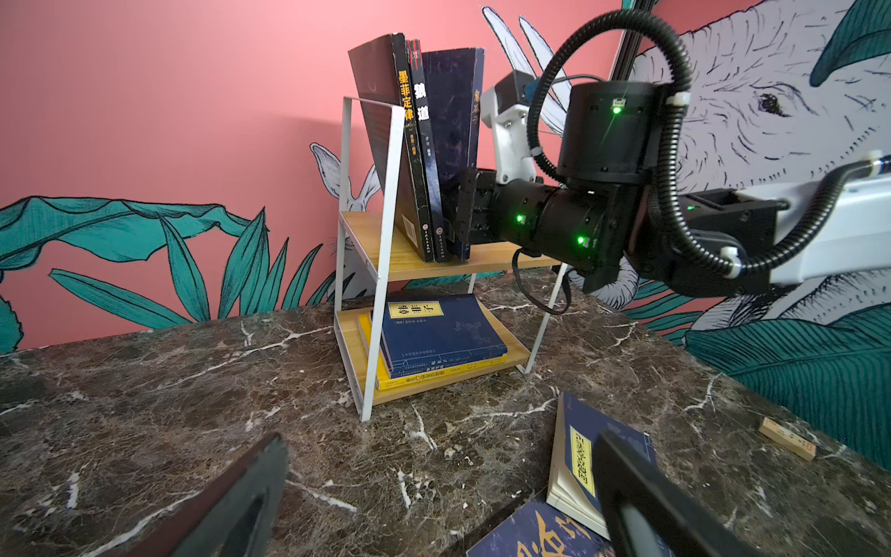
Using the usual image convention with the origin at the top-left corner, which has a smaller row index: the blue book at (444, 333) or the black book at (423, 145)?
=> the black book
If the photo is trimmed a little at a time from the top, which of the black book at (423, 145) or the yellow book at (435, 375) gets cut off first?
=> the black book
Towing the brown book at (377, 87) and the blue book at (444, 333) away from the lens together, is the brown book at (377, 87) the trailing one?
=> yes
